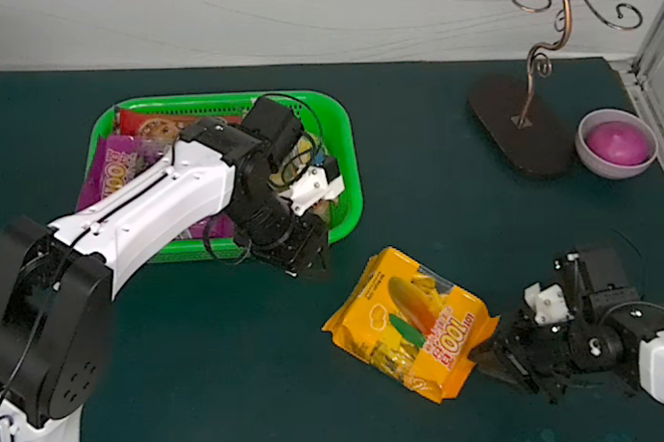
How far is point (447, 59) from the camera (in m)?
1.277
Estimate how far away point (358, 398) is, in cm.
88.6
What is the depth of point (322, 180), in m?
0.834
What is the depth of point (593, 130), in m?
1.089
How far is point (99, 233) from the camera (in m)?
0.533
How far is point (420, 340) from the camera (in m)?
0.859
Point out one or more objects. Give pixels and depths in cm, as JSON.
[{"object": "grey bowl purple inside", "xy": [611, 143], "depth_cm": 104.9}]
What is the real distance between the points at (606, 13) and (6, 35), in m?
0.959
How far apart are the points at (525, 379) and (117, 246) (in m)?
0.502
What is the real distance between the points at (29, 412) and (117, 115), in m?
0.584
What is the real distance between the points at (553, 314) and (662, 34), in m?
0.623
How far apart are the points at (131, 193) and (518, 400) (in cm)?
51.1
